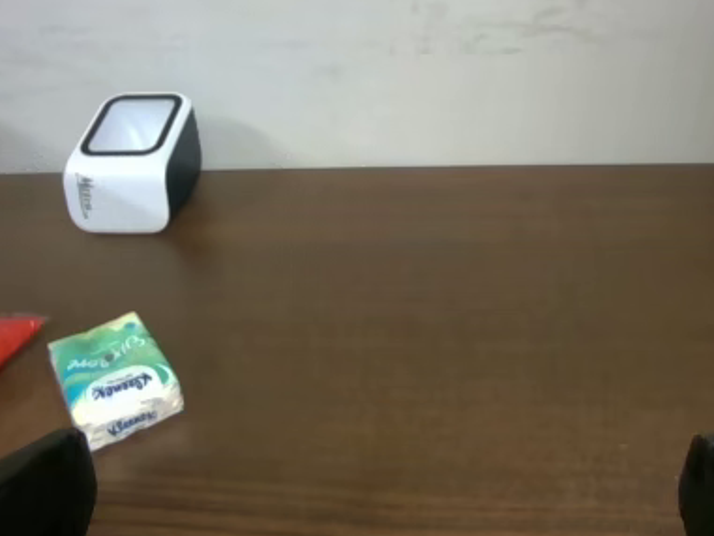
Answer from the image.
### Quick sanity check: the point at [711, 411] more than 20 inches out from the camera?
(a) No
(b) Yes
(a) No

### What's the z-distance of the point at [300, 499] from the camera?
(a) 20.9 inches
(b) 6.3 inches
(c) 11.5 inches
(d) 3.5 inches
(c) 11.5 inches

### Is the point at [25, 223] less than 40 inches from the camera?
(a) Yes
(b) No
(a) Yes

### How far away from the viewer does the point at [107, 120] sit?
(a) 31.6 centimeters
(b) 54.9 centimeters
(b) 54.9 centimeters

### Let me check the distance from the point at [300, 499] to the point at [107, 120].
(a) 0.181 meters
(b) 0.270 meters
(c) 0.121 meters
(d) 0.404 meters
(d) 0.404 meters

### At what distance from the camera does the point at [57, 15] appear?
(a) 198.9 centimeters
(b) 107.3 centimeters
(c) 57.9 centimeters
(c) 57.9 centimeters

